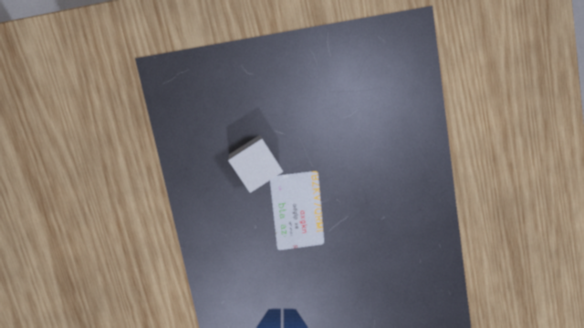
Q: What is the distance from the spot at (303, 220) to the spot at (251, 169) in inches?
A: 4
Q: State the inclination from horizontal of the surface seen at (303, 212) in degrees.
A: 0
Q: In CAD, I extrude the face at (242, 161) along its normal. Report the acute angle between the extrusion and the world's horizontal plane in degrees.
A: 90
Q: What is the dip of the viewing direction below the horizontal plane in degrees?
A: 78
